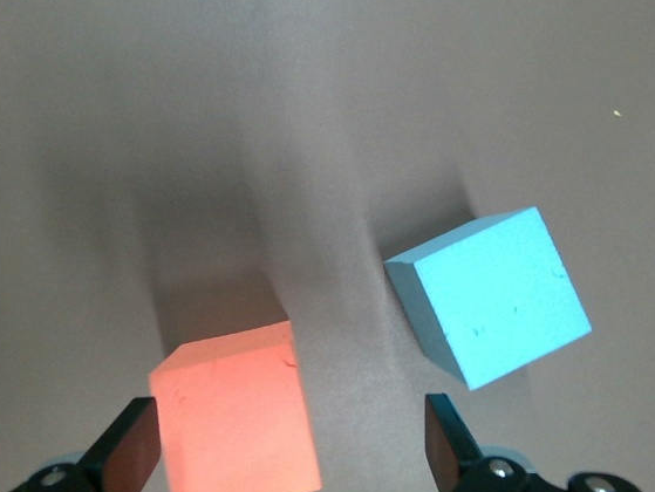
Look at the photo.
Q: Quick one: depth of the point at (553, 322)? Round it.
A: About 19 cm
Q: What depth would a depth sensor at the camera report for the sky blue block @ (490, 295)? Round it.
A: About 19 cm
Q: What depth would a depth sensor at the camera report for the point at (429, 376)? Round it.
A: About 25 cm
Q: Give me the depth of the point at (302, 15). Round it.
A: About 25 cm
